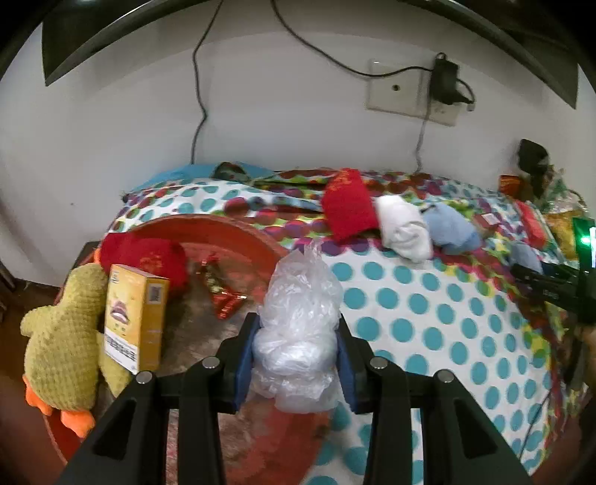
For someone facing the lens head-on, which arm, right or left, could reach the red cloth at 149,257 without crossing their body?
Answer:
right
Pulling the red cloth at 149,257 toward the side edge of the photo it's closest to: right or left?
Answer:
left
Sorting the red wrapper and the red sock at 348,209 by pixel x in descending order, which comes first, the red sock at 348,209 or the red wrapper?
Answer:
the red sock
